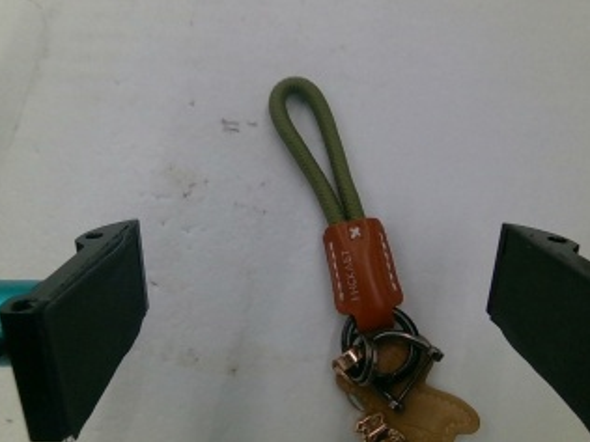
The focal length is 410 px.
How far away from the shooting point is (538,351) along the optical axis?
0.283 ft

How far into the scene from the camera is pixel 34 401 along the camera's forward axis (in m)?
0.06

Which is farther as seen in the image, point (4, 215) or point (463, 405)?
point (4, 215)

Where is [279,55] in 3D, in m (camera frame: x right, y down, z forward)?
(-0.007, -0.075, 0.182)

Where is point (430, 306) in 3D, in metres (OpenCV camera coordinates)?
(0.050, 0.032, 0.153)

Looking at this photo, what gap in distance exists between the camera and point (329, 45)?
0.18 metres

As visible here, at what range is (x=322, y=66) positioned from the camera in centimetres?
18.0

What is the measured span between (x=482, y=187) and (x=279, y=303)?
92 mm

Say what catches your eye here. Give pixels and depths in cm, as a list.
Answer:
- keychain [361,276]: 14.4 cm

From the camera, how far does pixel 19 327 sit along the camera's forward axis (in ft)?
0.20

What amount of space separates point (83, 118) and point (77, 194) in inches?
1.44

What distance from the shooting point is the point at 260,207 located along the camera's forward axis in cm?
16.6

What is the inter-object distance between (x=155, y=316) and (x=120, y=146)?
0.08m

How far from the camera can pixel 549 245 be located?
8.6cm

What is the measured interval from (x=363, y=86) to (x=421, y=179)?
0.157ft

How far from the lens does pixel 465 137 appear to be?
168 millimetres

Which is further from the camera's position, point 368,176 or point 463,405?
point 368,176

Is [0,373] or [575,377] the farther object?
[0,373]
